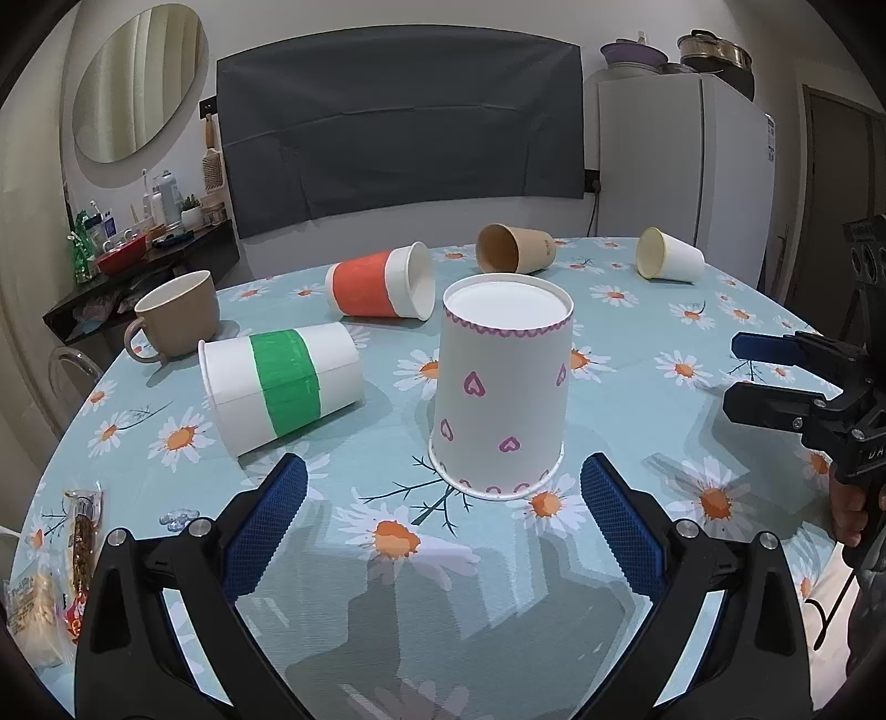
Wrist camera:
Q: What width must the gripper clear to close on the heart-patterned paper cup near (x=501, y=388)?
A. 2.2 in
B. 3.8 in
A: A. 2.2 in
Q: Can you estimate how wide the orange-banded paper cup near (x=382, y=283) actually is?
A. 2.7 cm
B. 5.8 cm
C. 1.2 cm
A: B. 5.8 cm
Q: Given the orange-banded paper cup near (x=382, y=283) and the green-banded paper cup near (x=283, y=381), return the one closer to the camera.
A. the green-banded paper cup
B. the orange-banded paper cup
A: A. the green-banded paper cup
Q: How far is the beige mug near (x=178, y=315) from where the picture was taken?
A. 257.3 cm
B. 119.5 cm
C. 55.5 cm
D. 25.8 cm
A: D. 25.8 cm
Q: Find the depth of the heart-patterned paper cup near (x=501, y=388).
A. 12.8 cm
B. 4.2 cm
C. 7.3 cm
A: A. 12.8 cm
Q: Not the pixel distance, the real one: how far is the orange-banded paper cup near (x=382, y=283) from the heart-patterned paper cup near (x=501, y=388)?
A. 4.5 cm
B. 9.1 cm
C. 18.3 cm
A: C. 18.3 cm
